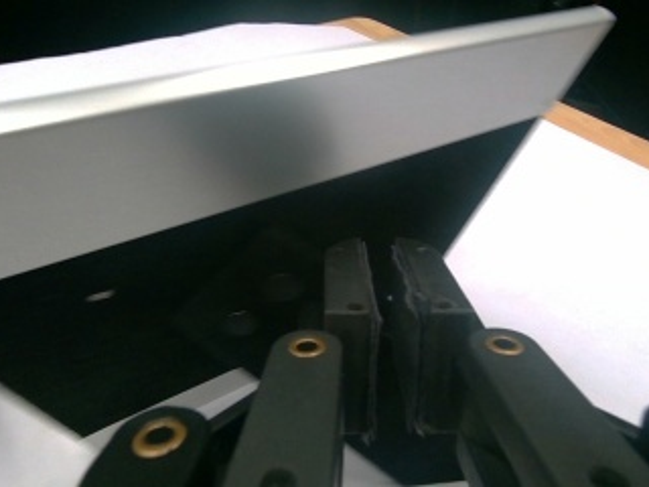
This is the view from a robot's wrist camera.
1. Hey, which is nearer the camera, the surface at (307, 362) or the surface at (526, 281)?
the surface at (307, 362)
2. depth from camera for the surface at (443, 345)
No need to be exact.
77 millimetres
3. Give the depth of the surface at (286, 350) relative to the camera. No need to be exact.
69 millimetres
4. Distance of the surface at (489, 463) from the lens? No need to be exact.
65 millimetres
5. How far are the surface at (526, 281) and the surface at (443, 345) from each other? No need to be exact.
196 millimetres
